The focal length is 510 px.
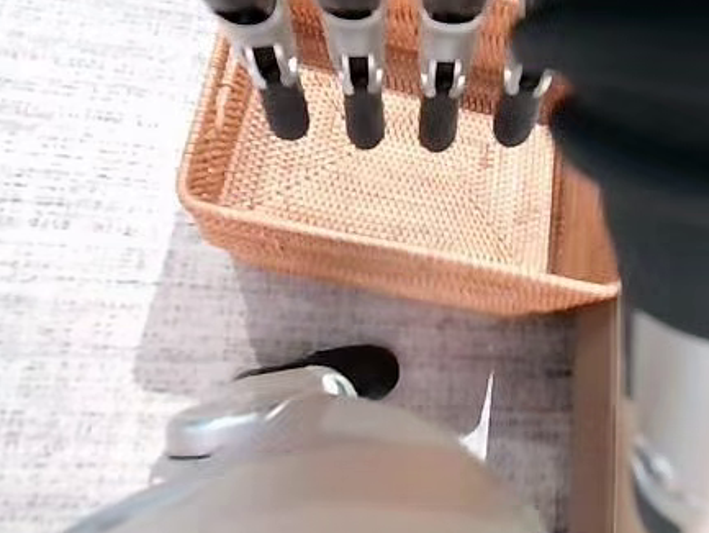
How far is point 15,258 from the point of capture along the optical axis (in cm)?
66.8

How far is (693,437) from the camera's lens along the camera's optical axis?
0.257 ft

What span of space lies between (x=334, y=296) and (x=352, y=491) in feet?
1.620

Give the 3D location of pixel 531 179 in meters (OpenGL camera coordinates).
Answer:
(0.210, 0.103, -0.595)

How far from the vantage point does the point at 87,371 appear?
0.638m

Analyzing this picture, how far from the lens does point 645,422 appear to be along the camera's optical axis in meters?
0.085

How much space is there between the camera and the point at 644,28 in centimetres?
5.1

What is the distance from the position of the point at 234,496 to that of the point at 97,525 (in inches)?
1.83

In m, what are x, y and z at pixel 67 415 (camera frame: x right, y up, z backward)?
(-0.320, -0.171, -0.624)

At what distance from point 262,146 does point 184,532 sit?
1.568 feet

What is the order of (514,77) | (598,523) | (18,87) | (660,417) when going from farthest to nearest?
1. (18,87)
2. (598,523)
3. (514,77)
4. (660,417)

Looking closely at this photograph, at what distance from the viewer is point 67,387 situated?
0.633 metres

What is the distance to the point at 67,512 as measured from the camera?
59.8 centimetres

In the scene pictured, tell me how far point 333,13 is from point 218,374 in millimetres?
554

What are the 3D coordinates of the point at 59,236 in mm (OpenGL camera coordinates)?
(-348, 33, -676)

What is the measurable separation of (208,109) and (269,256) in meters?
0.163

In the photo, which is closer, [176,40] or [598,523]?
[598,523]

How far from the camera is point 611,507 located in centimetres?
39.9

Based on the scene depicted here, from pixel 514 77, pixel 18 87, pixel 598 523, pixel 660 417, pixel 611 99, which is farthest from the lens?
pixel 18 87

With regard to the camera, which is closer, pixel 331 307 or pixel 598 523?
pixel 598 523

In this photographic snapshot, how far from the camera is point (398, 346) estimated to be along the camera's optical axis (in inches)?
25.79

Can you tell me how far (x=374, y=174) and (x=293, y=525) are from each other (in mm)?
473
